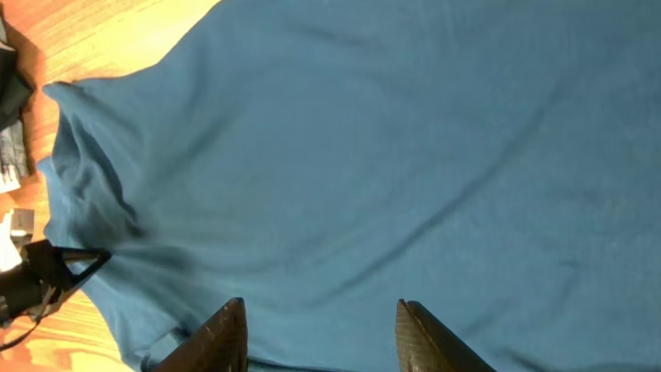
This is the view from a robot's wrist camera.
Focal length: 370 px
lens-to-pixel (116, 335) distance - 57.7 centimetres
farther target (pixel (543, 338), pixel (73, 73)) - pixel (73, 73)
nearer to lens (pixel (374, 253) / pixel (550, 264)) - pixel (550, 264)
depth at pixel (533, 183) - 31.6 centimetres
pixel (434, 7) depth - 31.3 centimetres
est. distance pixel (533, 183) to pixel (550, 264) - 7.5 centimetres
